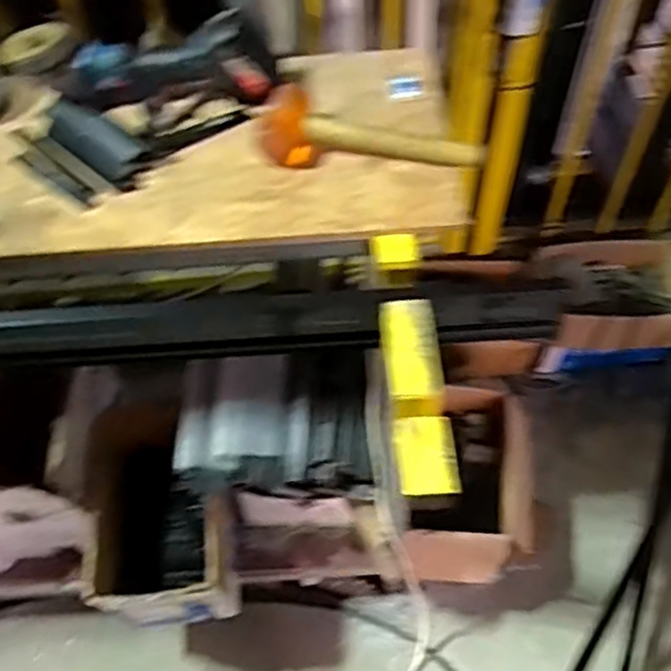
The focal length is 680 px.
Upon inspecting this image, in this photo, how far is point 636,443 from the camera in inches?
62.52

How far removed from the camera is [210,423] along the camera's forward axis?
1.153m

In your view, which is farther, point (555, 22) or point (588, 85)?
point (588, 85)

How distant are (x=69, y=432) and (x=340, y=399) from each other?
1.570 ft

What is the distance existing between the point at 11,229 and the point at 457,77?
933 mm

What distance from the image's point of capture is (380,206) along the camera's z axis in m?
0.887

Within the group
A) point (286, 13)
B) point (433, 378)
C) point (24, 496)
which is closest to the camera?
point (433, 378)

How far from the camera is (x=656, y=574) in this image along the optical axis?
140.5 cm

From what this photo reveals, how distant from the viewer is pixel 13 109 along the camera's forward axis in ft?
3.284

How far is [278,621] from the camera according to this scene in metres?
1.463

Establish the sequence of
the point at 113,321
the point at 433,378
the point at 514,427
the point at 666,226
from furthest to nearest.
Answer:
the point at 666,226
the point at 514,427
the point at 113,321
the point at 433,378

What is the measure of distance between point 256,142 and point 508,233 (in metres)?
0.977

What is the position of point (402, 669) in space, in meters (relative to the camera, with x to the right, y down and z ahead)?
(0.135, 0.673, 1.393)

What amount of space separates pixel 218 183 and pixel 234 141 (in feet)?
0.223

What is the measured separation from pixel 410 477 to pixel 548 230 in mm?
1227

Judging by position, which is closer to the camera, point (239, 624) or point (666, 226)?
point (239, 624)

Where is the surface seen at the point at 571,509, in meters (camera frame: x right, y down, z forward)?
(0.557, 0.411, 1.623)

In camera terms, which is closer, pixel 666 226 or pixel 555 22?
pixel 555 22

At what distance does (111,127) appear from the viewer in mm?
927

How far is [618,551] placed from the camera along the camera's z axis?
1564 millimetres

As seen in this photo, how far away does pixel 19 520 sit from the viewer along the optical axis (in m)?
1.233

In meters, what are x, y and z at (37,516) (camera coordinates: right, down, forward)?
(-0.535, 0.325, 1.236)

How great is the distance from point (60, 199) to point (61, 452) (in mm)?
486
